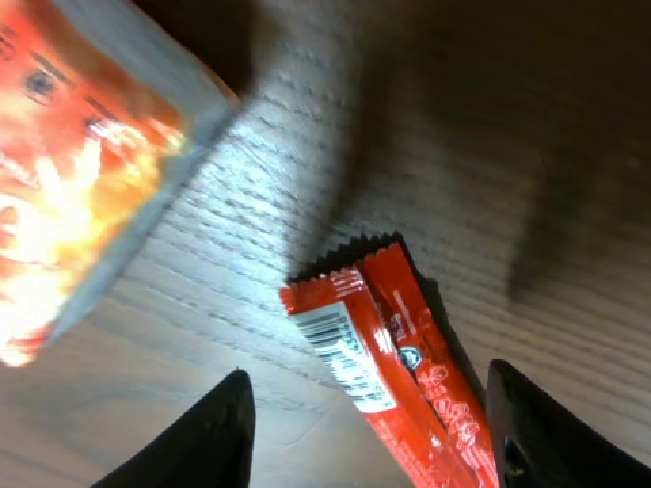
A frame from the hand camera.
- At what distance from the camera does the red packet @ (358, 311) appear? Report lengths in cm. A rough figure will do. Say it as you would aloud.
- eleven centimetres
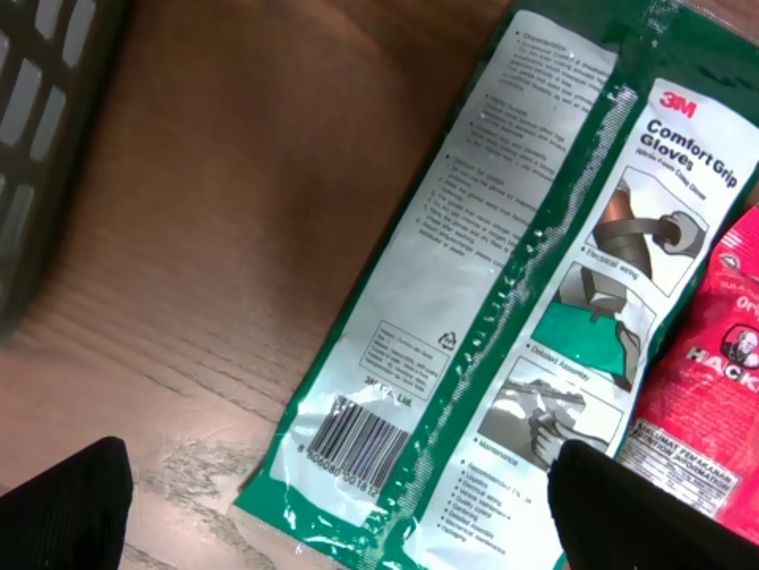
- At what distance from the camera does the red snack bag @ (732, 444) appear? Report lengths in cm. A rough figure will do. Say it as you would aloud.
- twenty-one centimetres
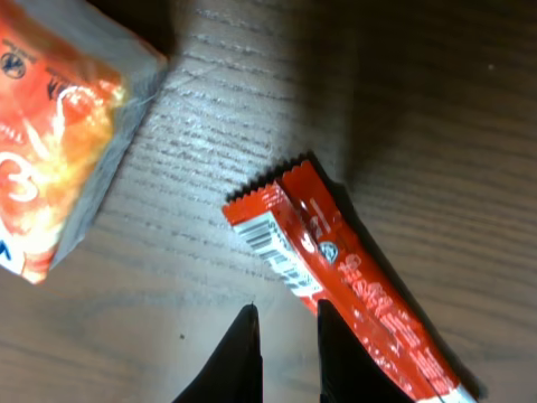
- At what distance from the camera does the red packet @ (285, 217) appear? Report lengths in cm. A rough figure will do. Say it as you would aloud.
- eleven centimetres
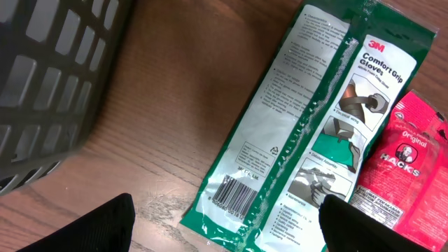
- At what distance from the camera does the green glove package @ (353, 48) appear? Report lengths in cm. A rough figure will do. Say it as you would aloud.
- twenty-three centimetres
